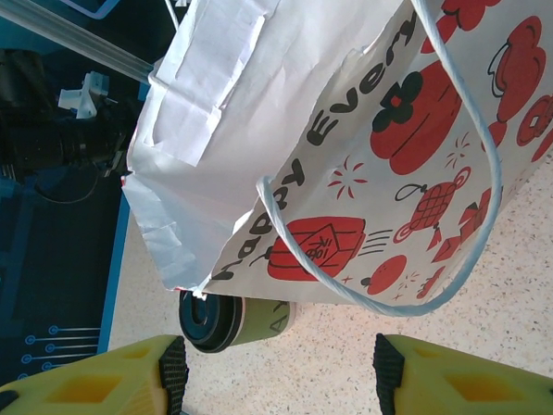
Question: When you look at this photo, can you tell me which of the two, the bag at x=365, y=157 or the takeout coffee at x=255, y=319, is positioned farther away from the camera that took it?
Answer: I'd go with the takeout coffee.

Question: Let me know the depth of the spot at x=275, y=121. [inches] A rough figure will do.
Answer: That's 11 in.

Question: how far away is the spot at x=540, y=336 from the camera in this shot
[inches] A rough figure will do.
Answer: Around 11 in.

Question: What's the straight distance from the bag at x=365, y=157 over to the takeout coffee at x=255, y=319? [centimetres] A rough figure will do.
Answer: Straight line: 25 cm.

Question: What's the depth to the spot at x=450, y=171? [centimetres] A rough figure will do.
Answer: Close to 22 cm.

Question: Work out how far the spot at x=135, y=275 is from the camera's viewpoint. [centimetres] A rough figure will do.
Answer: About 73 cm from the camera.

